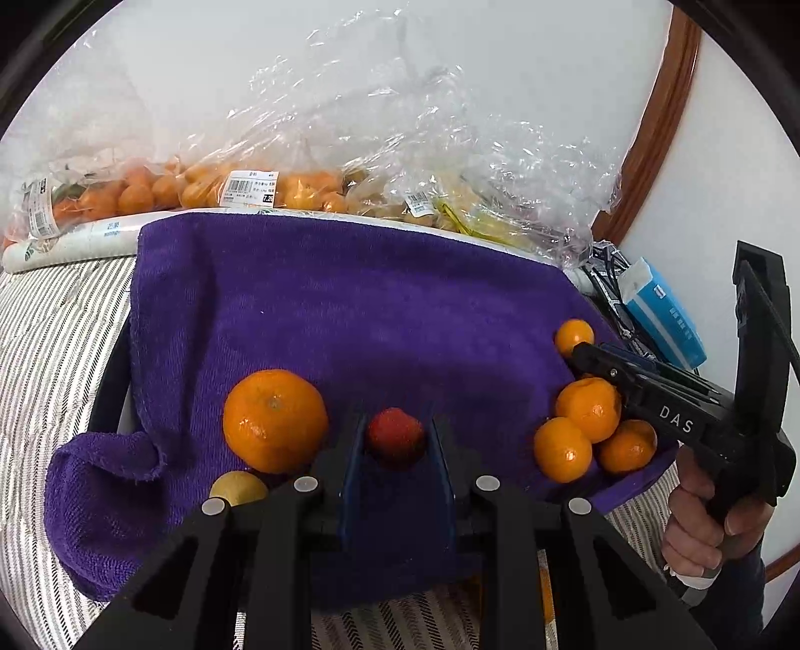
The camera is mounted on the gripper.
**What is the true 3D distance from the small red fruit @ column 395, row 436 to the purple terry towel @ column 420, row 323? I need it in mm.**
~103 millimetres

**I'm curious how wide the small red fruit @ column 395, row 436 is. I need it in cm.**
~2.3 centimetres

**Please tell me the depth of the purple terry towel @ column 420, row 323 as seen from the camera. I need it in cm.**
~19.9 centimetres

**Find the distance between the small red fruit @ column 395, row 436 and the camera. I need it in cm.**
~11.0 centimetres

